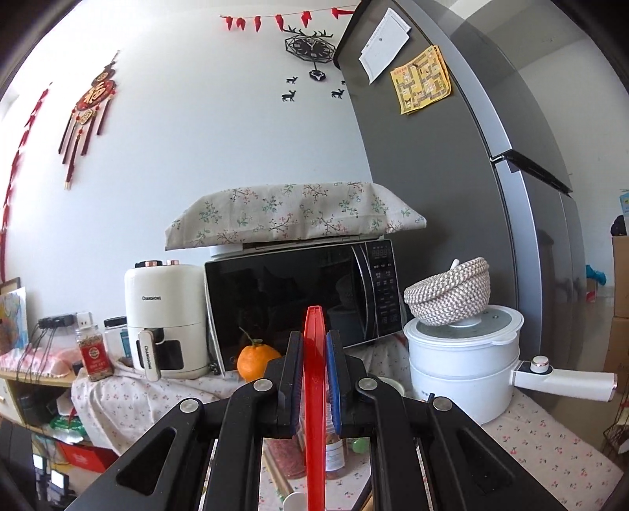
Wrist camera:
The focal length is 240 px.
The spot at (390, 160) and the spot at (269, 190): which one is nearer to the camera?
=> The spot at (269, 190).
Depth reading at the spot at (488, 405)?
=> 11.1 inches.
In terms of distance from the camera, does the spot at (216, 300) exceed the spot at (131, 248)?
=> No.
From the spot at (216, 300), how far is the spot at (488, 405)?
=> 21.5 inches.
